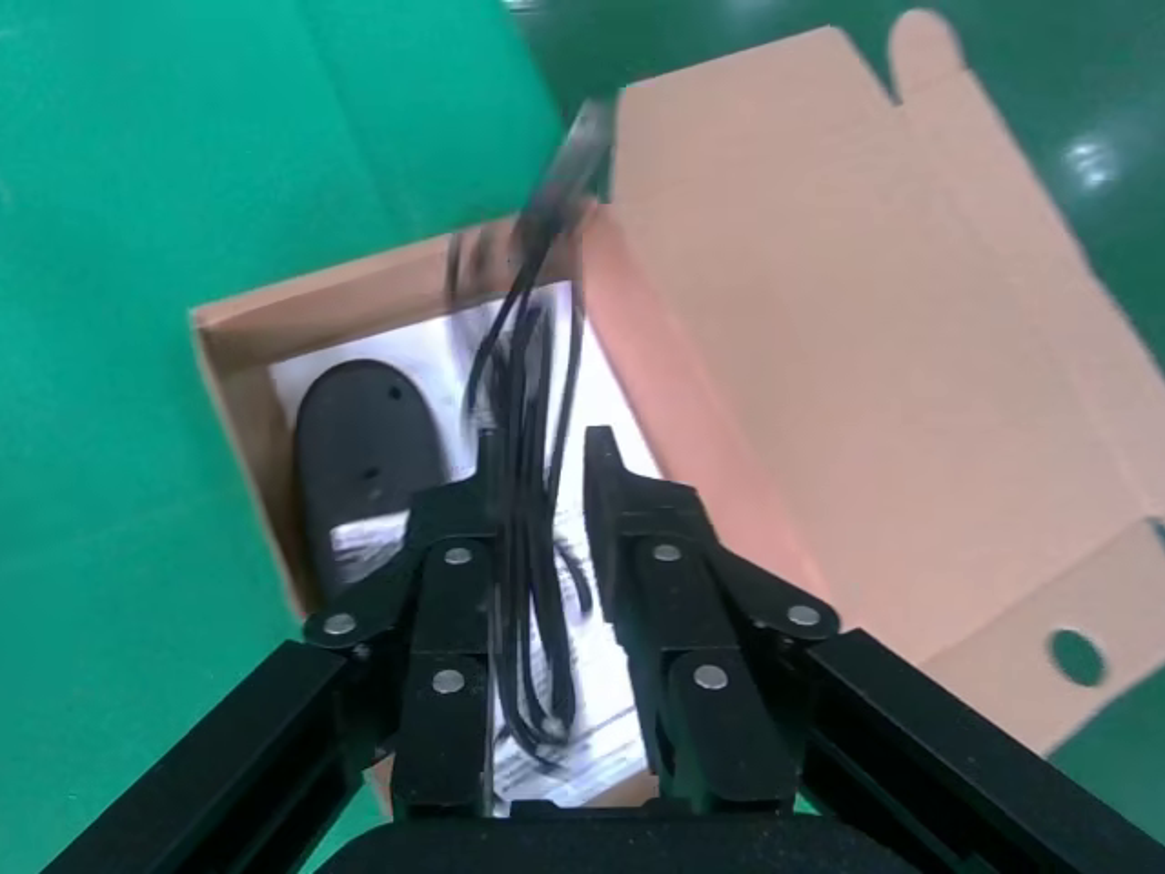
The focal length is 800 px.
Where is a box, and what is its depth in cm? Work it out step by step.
Location: (911, 410)
Edges: (690, 68), (1099, 708)
Apparent size = sqrt((1099 - 690)^2 + (708 - 68)^2) = 760 px
Real size ≈ 33.5 cm
Depth = focal length * real size / apparent size = 800 * 33.5 / 760 = 35.3 cm
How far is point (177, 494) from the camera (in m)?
0.311
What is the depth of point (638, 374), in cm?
36.5
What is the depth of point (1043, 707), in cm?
32.3
